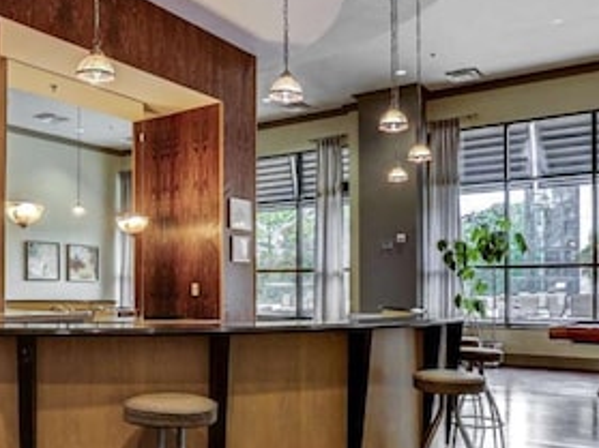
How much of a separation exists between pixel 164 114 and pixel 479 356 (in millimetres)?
3997

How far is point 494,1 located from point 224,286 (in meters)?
4.28

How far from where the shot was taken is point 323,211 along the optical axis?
1089 cm

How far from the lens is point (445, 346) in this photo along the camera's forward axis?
4.26m

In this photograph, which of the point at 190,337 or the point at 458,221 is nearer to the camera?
the point at 190,337

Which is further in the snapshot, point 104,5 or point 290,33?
point 290,33

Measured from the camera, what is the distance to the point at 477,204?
10.4 meters

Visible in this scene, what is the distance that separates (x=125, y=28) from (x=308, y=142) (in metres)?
6.39

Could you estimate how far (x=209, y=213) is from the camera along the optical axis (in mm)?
6429

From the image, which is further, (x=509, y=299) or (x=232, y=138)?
(x=509, y=299)

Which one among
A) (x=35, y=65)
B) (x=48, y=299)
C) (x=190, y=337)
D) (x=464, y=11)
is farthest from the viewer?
(x=48, y=299)

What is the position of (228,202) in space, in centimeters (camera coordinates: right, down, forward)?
(-76, -21, 646)

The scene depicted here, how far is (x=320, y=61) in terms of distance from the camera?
8.67m

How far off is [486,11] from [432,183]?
10.2 feet

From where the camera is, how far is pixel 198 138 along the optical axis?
21.4 feet

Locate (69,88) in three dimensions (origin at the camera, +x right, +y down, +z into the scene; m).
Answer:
(-2.27, -1.31, 6.00)

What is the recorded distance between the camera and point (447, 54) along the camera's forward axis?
9.00 metres

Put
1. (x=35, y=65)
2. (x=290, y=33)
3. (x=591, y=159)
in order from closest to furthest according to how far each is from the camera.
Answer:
(x=35, y=65) → (x=290, y=33) → (x=591, y=159)

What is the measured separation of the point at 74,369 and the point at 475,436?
12.1 ft

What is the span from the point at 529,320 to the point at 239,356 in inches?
317

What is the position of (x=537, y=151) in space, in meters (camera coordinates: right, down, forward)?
(3.47, -1.03, 9.98)

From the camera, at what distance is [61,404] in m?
2.41

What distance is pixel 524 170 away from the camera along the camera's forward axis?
396 inches
